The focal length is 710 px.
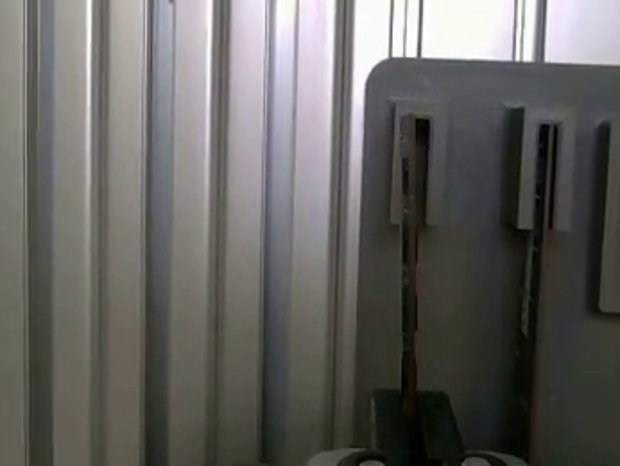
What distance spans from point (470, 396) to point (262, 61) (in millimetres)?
126

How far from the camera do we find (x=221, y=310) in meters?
0.238

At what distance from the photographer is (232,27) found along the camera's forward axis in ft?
0.740

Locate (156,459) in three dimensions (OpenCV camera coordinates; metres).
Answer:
(-0.052, 0.077, 0.248)

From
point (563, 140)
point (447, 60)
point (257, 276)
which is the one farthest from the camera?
point (257, 276)

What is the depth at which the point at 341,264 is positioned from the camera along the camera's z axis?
23.1cm

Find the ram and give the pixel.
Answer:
(409, 258)

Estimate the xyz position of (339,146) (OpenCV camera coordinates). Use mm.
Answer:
(10, -28, 226)

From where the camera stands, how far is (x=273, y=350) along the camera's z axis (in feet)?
0.782

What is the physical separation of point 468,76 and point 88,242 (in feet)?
0.442

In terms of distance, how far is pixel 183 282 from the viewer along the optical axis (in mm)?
238

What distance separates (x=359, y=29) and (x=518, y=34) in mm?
50

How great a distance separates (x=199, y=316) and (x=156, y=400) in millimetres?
33

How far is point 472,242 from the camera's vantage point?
8.65 inches

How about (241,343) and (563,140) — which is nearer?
(563,140)

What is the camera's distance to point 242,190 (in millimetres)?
232

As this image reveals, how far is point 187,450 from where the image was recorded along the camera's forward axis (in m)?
0.245

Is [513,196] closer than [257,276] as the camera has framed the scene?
Yes
